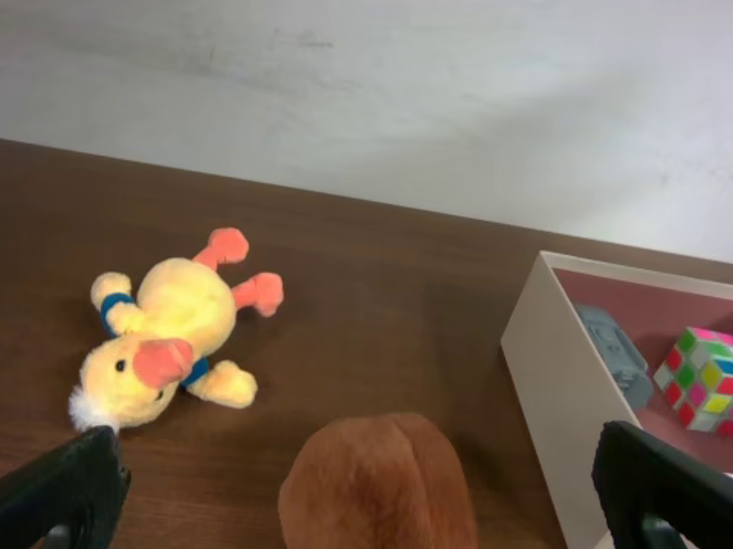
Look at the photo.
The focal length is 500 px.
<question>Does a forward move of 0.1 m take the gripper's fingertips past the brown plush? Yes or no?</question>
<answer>yes</answer>
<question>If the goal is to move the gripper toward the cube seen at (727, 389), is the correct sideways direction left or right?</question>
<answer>right</answer>
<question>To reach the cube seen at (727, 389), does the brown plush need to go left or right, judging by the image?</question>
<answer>right</answer>
